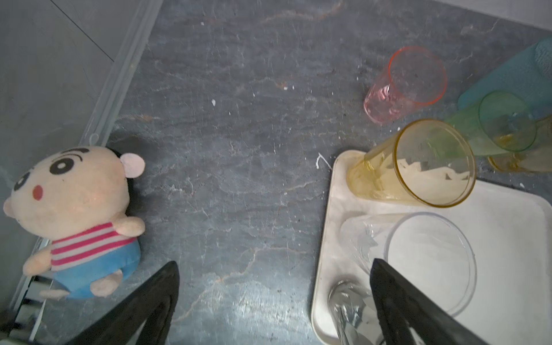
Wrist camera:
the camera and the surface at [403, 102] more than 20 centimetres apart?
yes
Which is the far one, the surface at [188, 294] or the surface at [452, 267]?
the surface at [188, 294]
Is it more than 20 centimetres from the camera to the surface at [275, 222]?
yes
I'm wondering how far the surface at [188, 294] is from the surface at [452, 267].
~31.8 centimetres
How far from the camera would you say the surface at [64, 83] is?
~31.1 centimetres
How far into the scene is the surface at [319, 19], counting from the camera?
~38.0 centimetres
